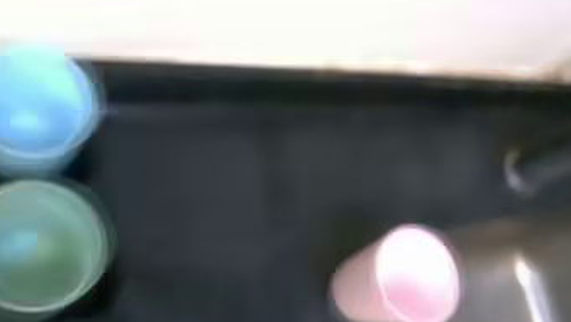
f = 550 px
(1) If I'm looking through this camera, how far away is the surface at (24, 107)? Roughly is fine. Use a full sentence.
Solution: The picture puts the surface at (24, 107) at a depth of 13 in.
(2) depth from camera for the surface at (400, 75)
Roughly is fine. Use a full sentence.
Solution: Measured from the camera, the surface at (400, 75) is 20 in away.
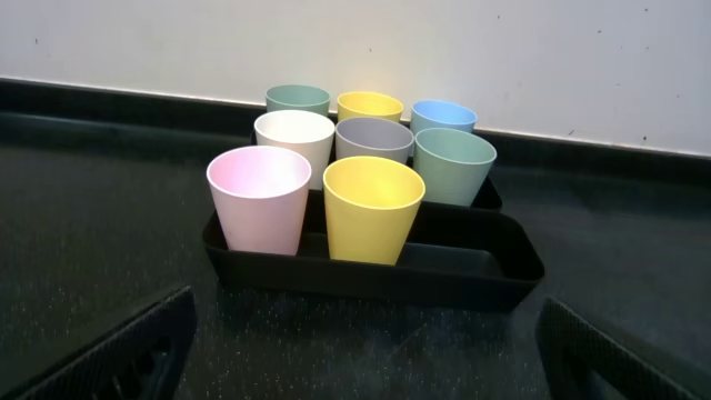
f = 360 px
(3) If I'm looking through this camera, how far away is the surface at (652, 120)? Roughly is fine. Use a full sentence.
Solution: The picture puts the surface at (652, 120) at a depth of 18 in.
(4) depth from camera for the surface at (393, 23)
Roughly is fine. Use a full sentence.
Solution: Measured from the camera, the surface at (393, 23) is 16 in away.
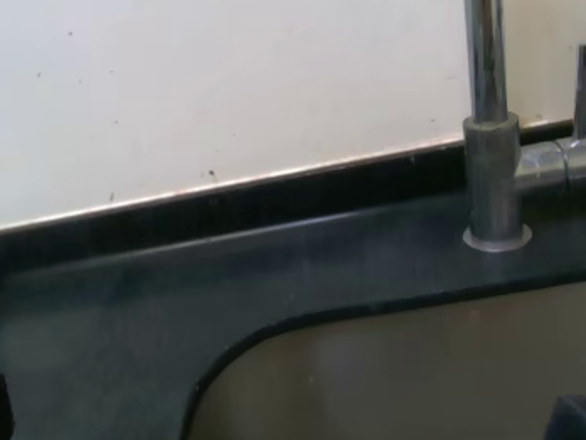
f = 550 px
(5) If I'm looking through this camera, how far away is the surface at (218, 91)? Roughly is fine. Use a full sentence.
Solution: The picture puts the surface at (218, 91) at a depth of 18 in.
(6) depth from camera for the surface at (214, 59)
Roughly is fine. Use a full sentence.
Solution: Measured from the camera, the surface at (214, 59) is 18 in away.
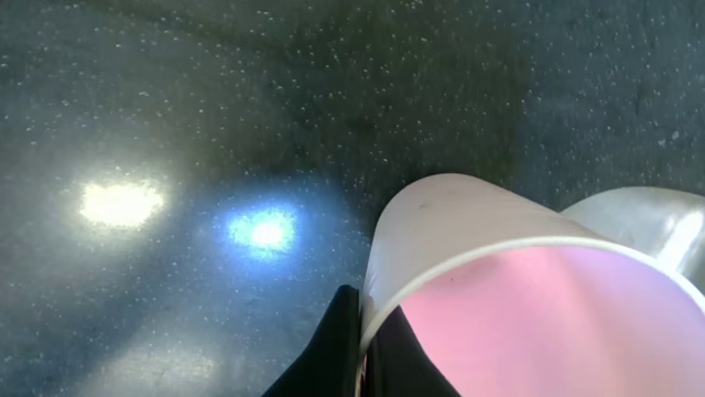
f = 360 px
(7) If I'm looking through this camera, how far away is the surface at (511, 90)? Roughly is fine. Use a full sentence.
Solution: The picture puts the surface at (511, 90) at a depth of 5 in.
(8) depth from camera for the surface at (270, 113)
Roughly is fine. Use a full sentence.
Solution: Measured from the camera, the surface at (270, 113) is 5 in away.
